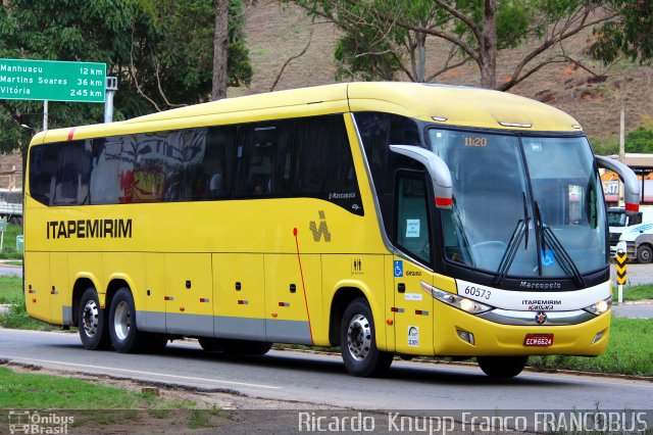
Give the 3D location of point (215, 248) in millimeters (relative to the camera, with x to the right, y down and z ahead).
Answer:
(-1622, 456, 19656)

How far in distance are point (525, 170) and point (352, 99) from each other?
245 centimetres

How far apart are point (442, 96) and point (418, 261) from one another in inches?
84.7

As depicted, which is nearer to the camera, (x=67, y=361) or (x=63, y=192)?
(x=67, y=361)

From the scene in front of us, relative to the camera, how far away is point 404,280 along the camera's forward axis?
52.4 feet

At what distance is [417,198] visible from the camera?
52.3 ft

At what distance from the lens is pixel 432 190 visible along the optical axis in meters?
15.6

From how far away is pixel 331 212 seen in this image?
17234mm

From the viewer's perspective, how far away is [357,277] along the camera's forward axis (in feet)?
55.1

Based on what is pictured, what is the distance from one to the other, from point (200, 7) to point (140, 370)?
38.7 meters

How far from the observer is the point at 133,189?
21.7 meters

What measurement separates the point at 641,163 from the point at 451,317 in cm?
5014

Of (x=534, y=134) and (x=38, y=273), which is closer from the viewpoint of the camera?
(x=534, y=134)

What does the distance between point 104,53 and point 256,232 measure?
43.3 meters

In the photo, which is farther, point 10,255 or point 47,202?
point 10,255

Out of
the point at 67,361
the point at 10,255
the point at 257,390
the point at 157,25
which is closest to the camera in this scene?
the point at 257,390

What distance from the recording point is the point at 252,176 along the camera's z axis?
18.9 m

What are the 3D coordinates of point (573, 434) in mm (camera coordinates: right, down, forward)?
(1901, 1666, 10305)

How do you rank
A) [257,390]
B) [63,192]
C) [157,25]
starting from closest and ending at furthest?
[257,390], [63,192], [157,25]

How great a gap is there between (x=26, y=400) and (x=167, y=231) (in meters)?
8.36

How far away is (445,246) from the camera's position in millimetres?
15492

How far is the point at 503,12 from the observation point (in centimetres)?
4538

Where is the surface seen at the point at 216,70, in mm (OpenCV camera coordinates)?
(-2446, -3265, 29906)
